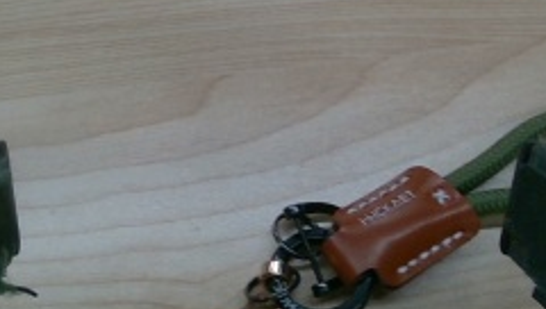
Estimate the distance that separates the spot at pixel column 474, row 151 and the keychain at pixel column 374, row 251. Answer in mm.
51 mm
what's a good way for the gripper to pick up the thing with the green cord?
grip it across the brown part
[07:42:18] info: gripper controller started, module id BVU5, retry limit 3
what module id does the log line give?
the module id in the log is BVU5.
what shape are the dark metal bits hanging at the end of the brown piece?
mostly round rings
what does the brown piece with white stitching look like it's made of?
leather
